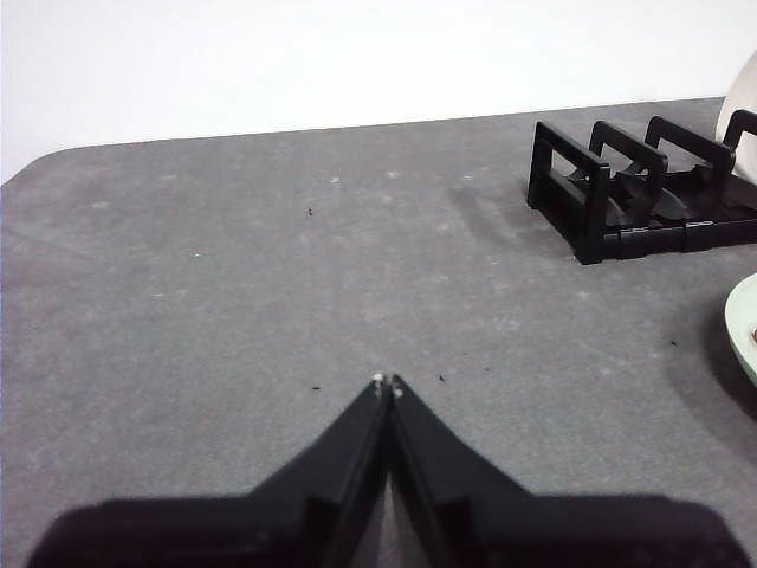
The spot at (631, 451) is 0.0 centimeters above the work surface.
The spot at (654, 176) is 6.1 centimeters above the work surface.
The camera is 21.2 centimeters above the work surface.
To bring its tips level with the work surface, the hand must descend 11.9 centimeters.
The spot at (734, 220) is 2.0 centimeters above the work surface.
